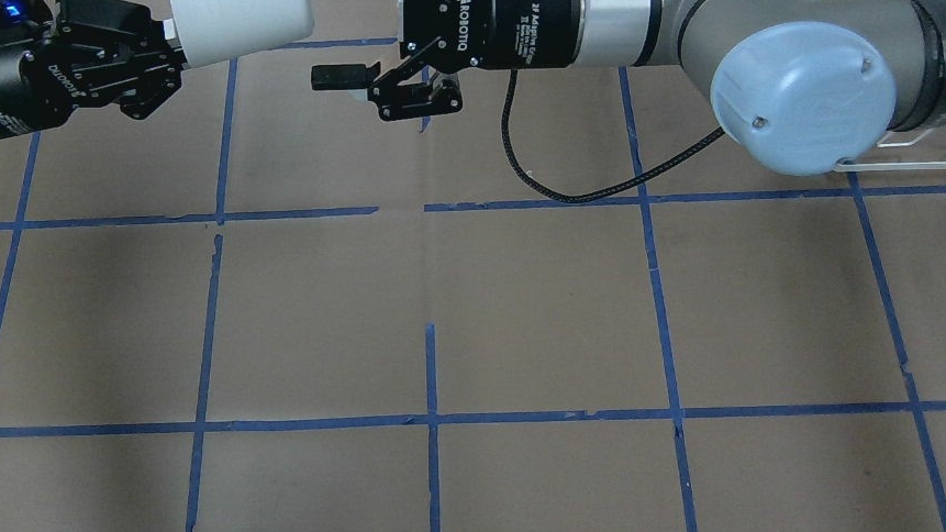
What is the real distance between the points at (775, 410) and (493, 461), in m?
0.287
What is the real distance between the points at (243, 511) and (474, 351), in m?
0.281
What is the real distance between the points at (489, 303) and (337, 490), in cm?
24.8
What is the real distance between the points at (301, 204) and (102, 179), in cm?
24.6
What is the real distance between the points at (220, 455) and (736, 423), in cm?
52.1
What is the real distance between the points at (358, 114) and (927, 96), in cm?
64.2
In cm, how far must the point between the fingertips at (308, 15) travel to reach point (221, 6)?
5.6
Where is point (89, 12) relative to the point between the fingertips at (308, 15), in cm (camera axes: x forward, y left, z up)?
-0.9, 13.9, 0.0
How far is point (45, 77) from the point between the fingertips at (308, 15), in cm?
18.7
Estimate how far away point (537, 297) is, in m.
0.832
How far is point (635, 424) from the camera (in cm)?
77.1
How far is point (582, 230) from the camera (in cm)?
86.3
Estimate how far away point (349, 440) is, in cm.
77.8
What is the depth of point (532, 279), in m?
0.840
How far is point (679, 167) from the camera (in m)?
0.890
